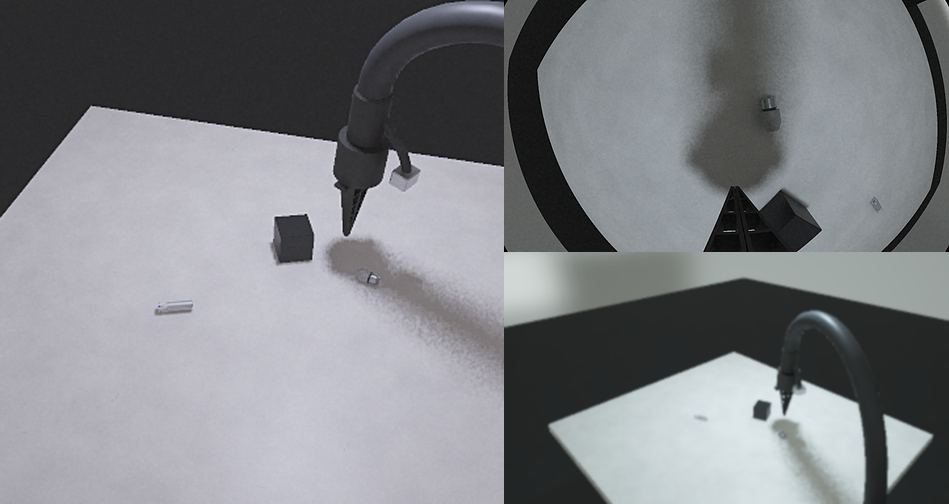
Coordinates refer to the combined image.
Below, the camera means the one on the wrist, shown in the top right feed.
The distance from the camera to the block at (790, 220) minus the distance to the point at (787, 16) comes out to -27 mm.
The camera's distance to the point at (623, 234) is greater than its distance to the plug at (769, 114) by 45 mm.
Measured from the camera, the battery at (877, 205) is 164 mm away.
